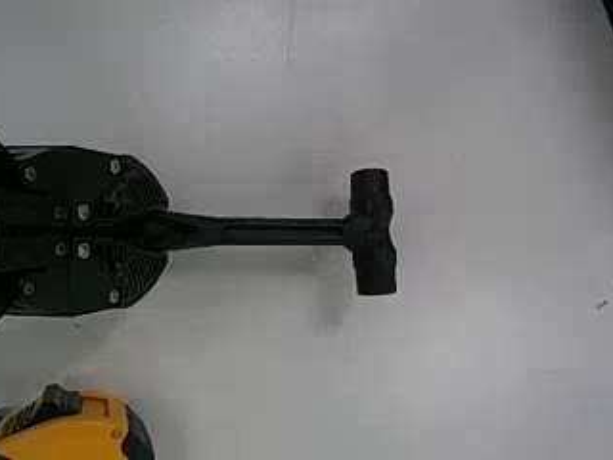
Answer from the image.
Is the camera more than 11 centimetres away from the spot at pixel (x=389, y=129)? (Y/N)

Y

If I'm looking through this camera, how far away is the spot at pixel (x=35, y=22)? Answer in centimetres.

approx. 19.2 centimetres

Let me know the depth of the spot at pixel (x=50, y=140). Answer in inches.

approx. 7.6 inches

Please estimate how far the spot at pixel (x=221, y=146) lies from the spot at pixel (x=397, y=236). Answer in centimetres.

approx. 13.0 centimetres

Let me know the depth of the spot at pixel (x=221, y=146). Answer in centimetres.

approx. 22.9 centimetres

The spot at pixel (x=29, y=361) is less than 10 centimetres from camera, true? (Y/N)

N

